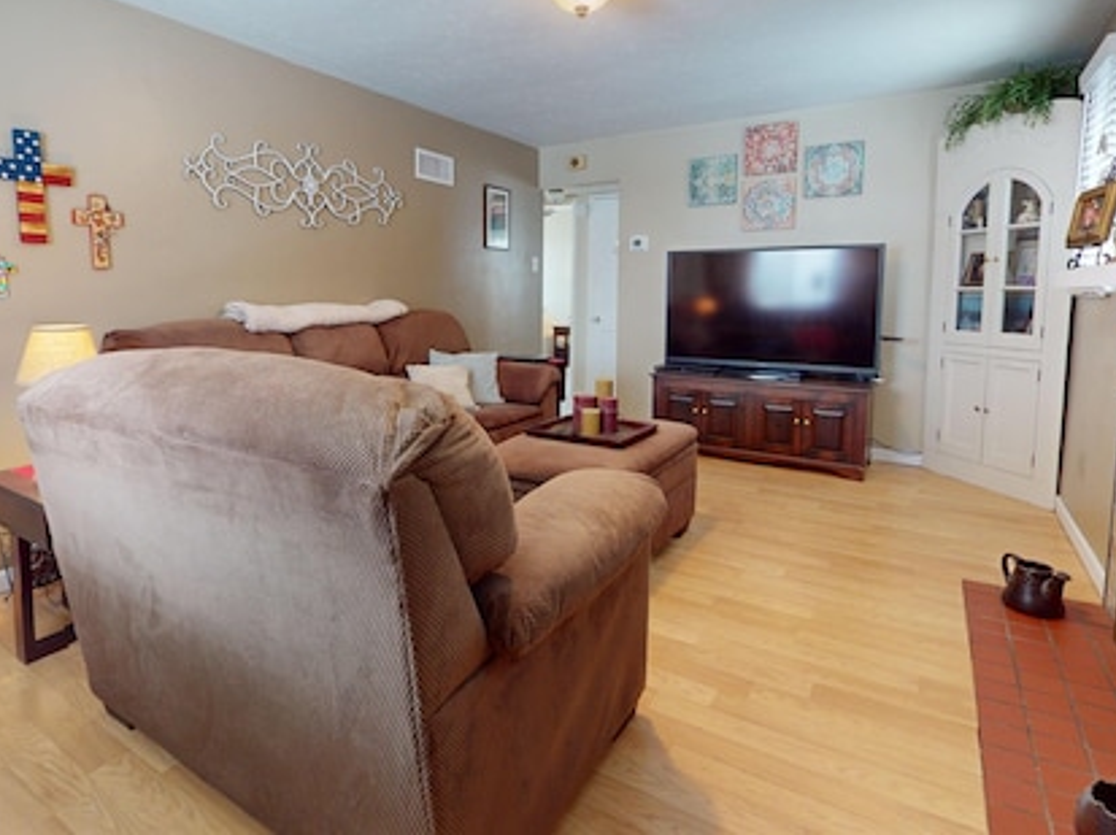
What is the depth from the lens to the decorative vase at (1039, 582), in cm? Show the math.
Edge pixels: (1003, 579), (1070, 579)
Physical size across the view ≈ 23.4 cm
Apparent size = 1070 - 1003 = 67 px
Focal length ≈ 650 px
Depth = focal length × physical size / apparent size = 650 × 23.4 / 67 = 227.0 cm
